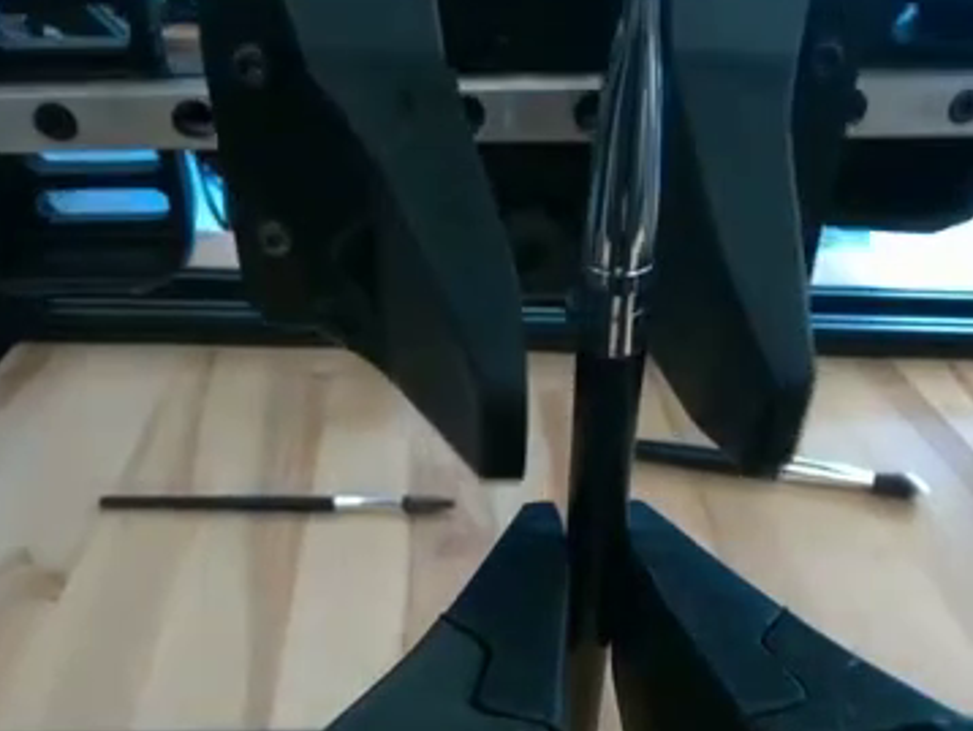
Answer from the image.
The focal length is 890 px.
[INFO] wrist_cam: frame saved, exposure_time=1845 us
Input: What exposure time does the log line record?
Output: 1845 us
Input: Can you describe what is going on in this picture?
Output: Dark gripper fingers at the bottom hold an upright brush-like tool, while another pair of dark jaws hangs down on either side of it. Two more brushes lie behind, one to the left and one to the right. A metal rail with round holes runs across the background.
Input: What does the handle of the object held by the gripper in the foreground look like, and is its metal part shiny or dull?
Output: The handle is plain black, and the metal part is shiny and silver with a thin ring around it.
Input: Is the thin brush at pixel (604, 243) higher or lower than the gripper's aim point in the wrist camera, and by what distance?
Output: A correction of 3.9 cm up.
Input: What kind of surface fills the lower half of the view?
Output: It is a light wooden surface with visible grain and some darker brown streaks.
